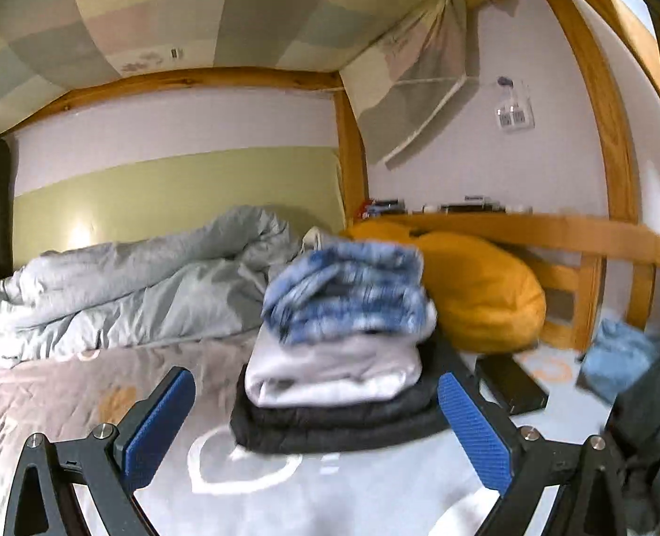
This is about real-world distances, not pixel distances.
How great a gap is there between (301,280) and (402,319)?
0.321ft

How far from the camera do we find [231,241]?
0.85m

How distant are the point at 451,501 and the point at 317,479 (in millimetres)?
134

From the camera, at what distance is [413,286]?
0.26 metres

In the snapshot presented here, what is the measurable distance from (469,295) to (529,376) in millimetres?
164

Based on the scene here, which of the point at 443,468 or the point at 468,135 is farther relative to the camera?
the point at 468,135

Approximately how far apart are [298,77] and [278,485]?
1318mm

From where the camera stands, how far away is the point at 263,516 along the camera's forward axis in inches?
7.15

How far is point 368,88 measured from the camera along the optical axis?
3.009ft

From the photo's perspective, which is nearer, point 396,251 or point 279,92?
point 396,251

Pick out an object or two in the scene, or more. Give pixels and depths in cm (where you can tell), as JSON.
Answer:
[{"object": "yellow pillow", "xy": [481, 291], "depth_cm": 41.9}, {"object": "flat black box", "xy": [511, 386], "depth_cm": 30.6}, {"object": "light blue cloth", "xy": [622, 358]}, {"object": "dark garment", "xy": [655, 442]}]

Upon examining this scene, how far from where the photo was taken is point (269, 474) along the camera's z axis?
0.24 meters

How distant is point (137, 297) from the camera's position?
60.2 centimetres

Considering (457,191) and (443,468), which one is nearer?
(443,468)

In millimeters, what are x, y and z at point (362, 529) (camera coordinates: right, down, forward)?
(31, 213, 163)

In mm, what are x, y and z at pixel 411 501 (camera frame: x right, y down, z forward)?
(76, 203, 185)

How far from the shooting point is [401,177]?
1010 millimetres

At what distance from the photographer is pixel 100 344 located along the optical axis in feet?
1.69
